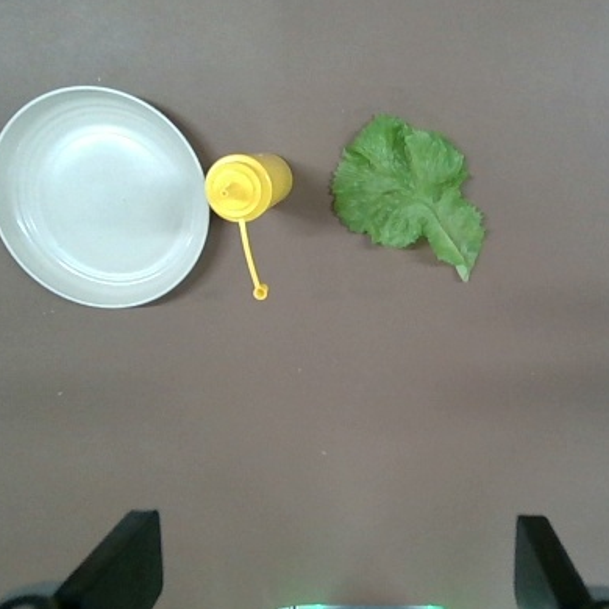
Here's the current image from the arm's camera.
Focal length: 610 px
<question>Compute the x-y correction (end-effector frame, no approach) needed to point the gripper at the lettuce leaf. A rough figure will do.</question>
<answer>0.04 m to the right / 0.11 m up</answer>
